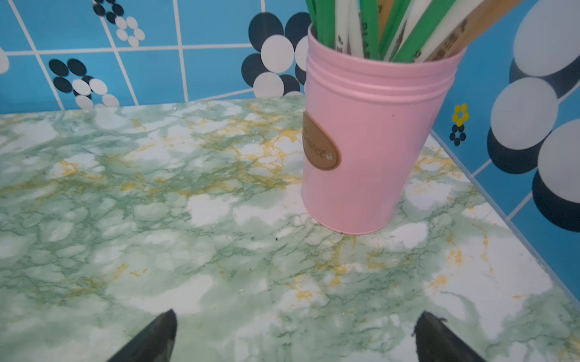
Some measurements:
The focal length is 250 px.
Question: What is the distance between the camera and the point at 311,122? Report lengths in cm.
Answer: About 20.3 cm from the camera.

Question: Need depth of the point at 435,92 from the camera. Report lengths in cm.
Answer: The camera is 16.3 cm from the point at 435,92.

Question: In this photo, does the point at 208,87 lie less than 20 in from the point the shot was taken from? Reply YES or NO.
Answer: YES

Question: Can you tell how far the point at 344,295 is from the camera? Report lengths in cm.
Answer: 20.9 cm from the camera.

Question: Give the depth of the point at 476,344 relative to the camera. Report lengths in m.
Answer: Estimated at 0.187 m.

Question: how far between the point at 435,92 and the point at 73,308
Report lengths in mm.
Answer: The distance is about 304 mm.

